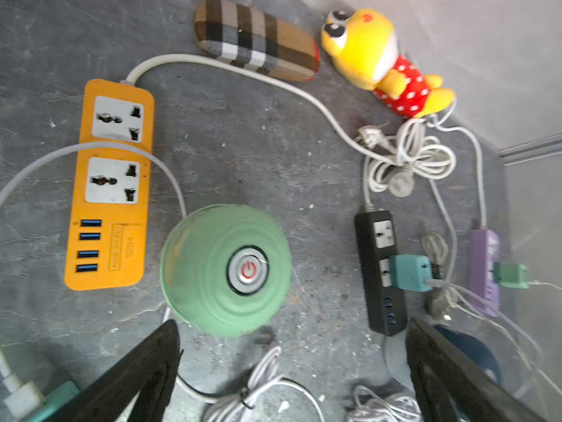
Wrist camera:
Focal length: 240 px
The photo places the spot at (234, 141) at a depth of 0.28 metres.
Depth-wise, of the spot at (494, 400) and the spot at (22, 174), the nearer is the spot at (494, 400).
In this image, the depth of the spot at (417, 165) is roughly 0.37 metres.
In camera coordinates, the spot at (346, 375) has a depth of 0.31 metres.
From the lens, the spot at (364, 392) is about 0.32 metres away.
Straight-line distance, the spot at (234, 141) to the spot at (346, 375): 0.31 metres.
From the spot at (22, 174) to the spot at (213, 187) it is 0.14 metres.
